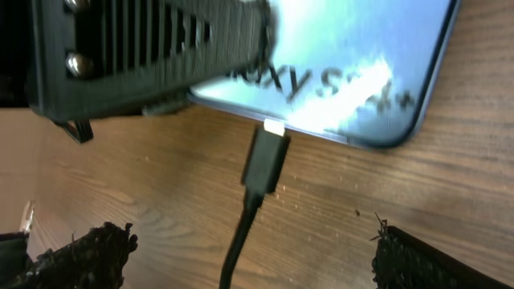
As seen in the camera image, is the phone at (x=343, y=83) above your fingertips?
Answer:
yes
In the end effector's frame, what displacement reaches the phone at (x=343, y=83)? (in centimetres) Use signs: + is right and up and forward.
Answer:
(2.5, 5.6, 0.0)
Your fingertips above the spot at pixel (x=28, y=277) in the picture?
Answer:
yes
